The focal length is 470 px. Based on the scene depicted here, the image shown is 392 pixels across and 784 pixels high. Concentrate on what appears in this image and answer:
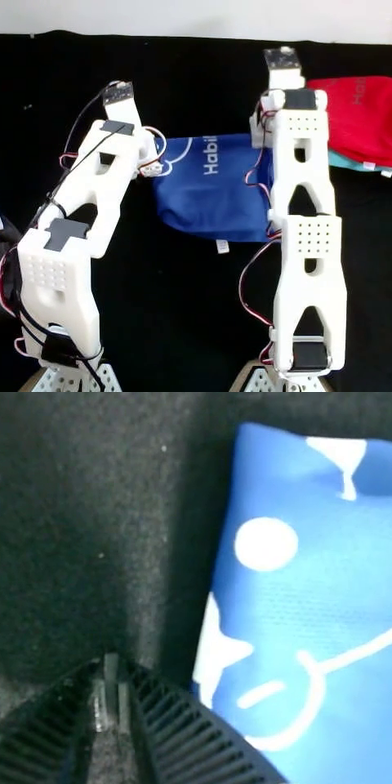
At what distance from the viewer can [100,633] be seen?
149 millimetres

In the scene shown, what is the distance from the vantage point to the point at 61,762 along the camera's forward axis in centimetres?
8.7

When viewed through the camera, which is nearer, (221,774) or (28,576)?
(221,774)

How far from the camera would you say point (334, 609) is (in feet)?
0.450

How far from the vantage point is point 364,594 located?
0.453 ft

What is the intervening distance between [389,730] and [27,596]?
0.383ft

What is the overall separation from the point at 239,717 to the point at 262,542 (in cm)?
5.1

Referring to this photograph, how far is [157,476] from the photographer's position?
141mm

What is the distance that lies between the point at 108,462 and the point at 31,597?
47 millimetres

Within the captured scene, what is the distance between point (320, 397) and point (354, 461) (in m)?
0.025

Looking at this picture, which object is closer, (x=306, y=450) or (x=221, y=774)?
(x=221, y=774)

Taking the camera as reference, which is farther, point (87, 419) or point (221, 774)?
point (87, 419)

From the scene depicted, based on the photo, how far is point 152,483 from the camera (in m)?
0.141

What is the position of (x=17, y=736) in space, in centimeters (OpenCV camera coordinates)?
(-3.4, 2.8, 8.8)

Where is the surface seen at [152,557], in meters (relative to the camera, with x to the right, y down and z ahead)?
(-0.013, -0.009, 0.146)

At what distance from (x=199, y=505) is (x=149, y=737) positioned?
75 millimetres

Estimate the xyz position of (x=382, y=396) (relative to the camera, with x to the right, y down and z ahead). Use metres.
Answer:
(0.053, -0.055, 0.143)

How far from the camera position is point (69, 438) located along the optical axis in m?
0.135

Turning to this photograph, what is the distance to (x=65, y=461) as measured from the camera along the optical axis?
0.137m

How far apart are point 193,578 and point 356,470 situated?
0.054 meters

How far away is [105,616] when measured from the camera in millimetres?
148
